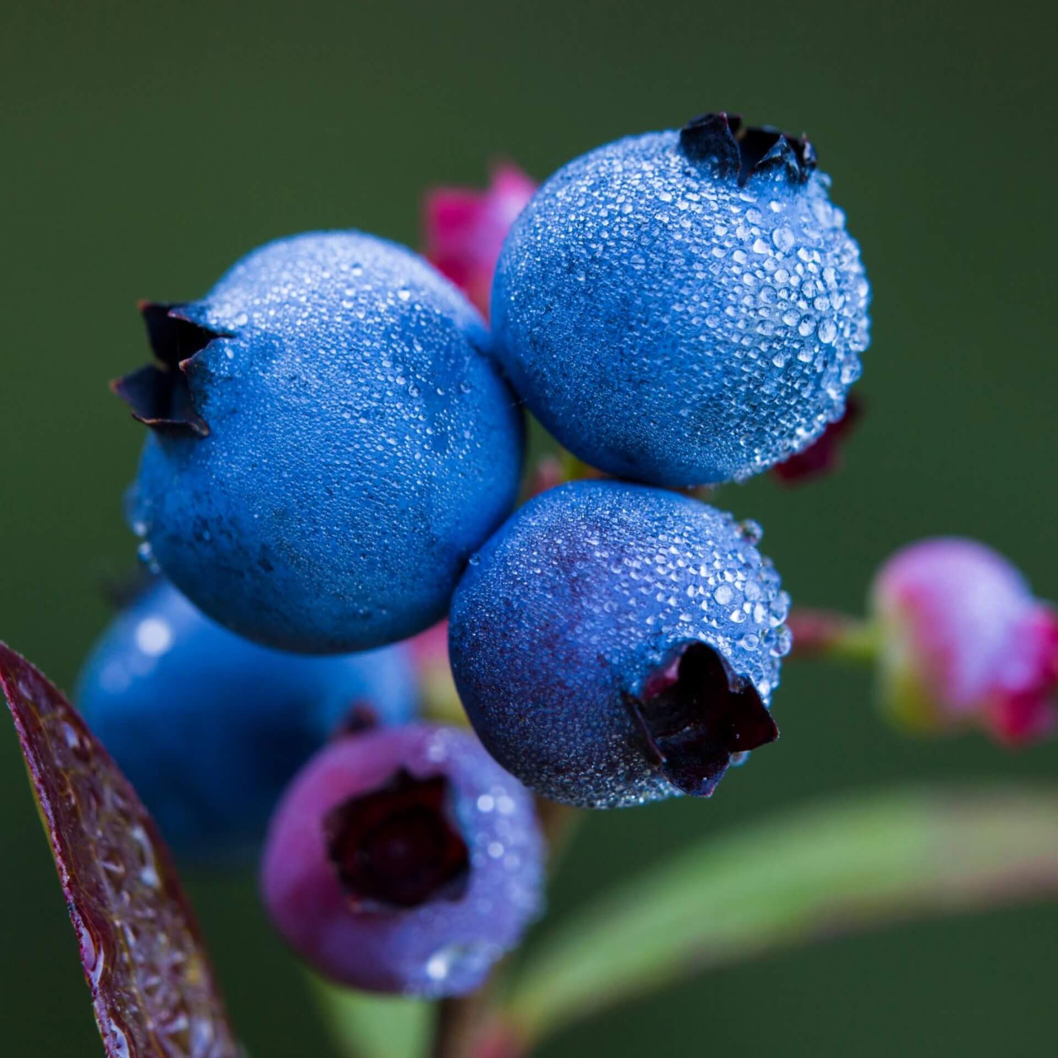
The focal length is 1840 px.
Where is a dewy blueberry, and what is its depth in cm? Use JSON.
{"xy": [322, 444], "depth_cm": 5.0}
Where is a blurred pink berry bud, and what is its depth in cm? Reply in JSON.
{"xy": [474, 228], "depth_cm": 7.0}
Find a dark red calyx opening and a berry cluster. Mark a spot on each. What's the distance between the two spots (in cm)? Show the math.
Dark red calyx opening: pixel (701, 719), depth ≈ 4.8 cm
Berry cluster: pixel (422, 527), depth ≈ 5.1 cm
Gap across the image ≈ 0.9 cm
Depth gap = 5.1 − 4.8 = 0.3 cm
Total distance = √(gap across the image² + depth gap²) = √(0.9² + 0.3²) = 0.9 cm
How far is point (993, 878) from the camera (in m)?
0.084
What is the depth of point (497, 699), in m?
0.050
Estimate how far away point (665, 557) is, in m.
0.049
